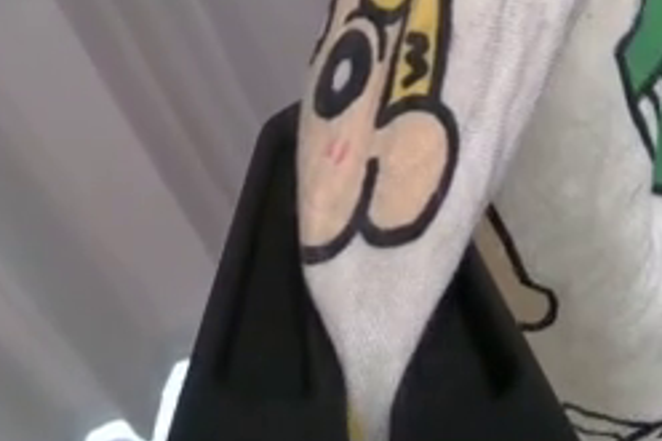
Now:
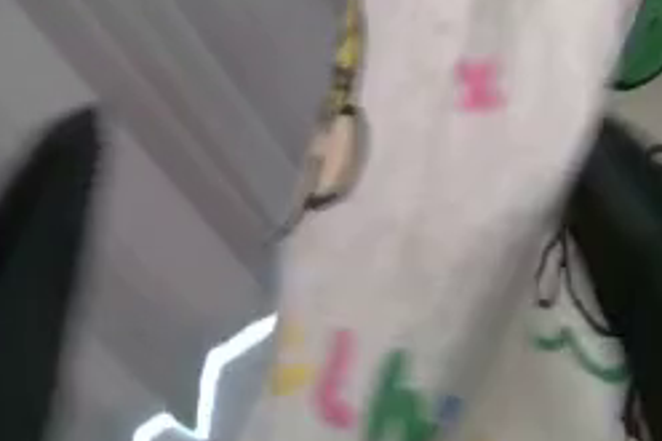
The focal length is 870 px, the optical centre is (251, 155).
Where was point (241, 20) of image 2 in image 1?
[242, 31]
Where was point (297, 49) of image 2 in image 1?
[289, 65]
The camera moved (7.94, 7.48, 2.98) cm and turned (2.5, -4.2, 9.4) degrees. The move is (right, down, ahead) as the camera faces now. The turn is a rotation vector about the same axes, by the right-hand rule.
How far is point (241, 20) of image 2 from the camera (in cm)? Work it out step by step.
In image 1: (242, 31)
Lens distortion: small
Without the rotation = (242, 31) rotated by (-2.5, 4.2, -9.4) degrees = (288, 67)
Shift in x = 288 - 241 = 47 px
Pixels from centre = 288 - 251 = 37 px
Depth = (focal length · move right - pixels from centre · move ahead) / shift = (870 · 7.94 - 37 · 2.98) / 47 = (6907.8 - 110.26) / 47 = 6797.54 / 47 = 144.6 cm
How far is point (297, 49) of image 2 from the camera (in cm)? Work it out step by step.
In image 1: (289, 65)
Lens distortion: small
Without the rotation = (289, 65) rotated by (-2.5, 4.2, -9.4) degrees = (341, 92)
Shift in x = 341 - 297 = 44 px
Pixels from centre = 341 - 251 = 90 px
Depth = (focal length · move right - pixels from centre · move ahead) / shift = (870 · 7.94 - 90 · 2.98) / 44 = (6907.8 - 268.2) / 44 = 6639.6 / 44 = 150.9 cm
